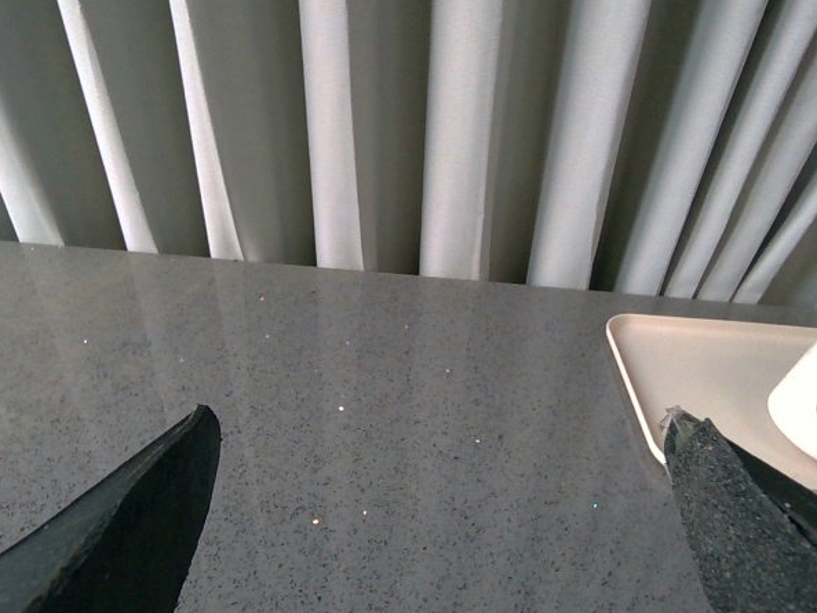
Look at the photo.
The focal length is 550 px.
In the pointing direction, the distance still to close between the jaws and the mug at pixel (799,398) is 0.242 m.
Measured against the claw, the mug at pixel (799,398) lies right.
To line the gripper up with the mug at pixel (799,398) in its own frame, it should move 0.300 m to the right and 0.191 m down.
